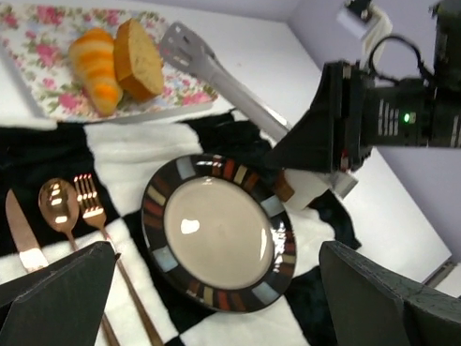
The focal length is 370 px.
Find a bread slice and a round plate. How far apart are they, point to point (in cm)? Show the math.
Bread slice: at (140, 65), depth ~ 50.6 cm
Round plate: at (153, 230), depth ~ 42.0 cm
Gap across the image ~ 22.6 cm
Depth gap = 50.6 - 42.0 = 8.6 cm
Distance = sqrt(gap across the image**2 + depth gap**2) = sqrt(22.6**2 + 8.6**2) = 24.2 cm
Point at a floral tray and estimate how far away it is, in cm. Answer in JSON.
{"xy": [25, 30], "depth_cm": 50.2}
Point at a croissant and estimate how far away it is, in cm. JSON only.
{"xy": [96, 67], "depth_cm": 48.5}
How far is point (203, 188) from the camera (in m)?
0.500
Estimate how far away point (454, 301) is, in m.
0.084
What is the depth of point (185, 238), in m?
0.448
